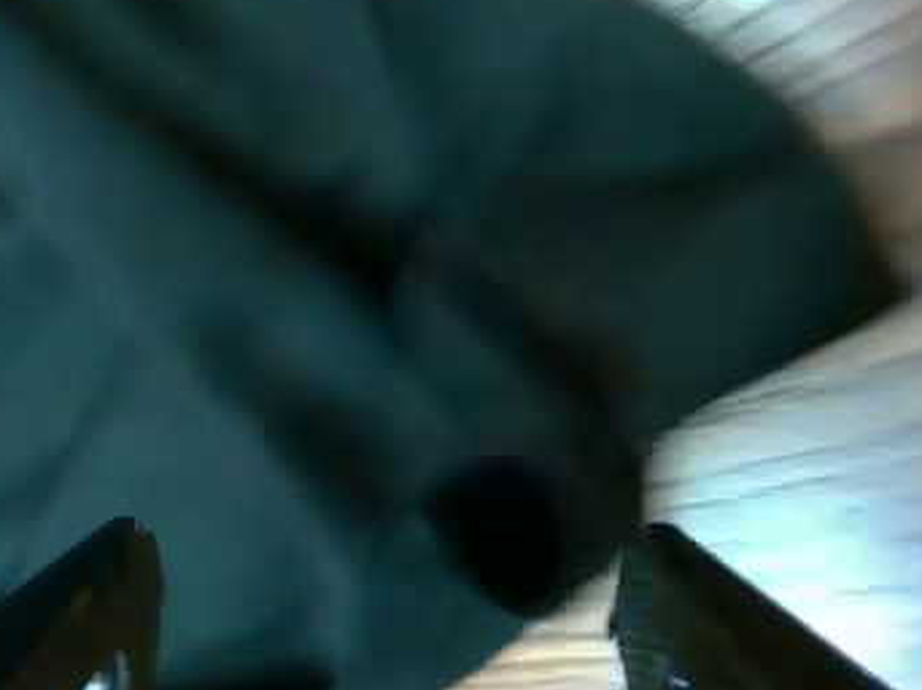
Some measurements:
the move, not forward, that aims the claw at the black fabric at <222, 214>? [m] Digits only. Use signs: + is right and down.
[-0.027, -0.017]
What distance along the pointing axis separates the jaws from the black fabric at <222, 214>? [m] Digits only.
0.059
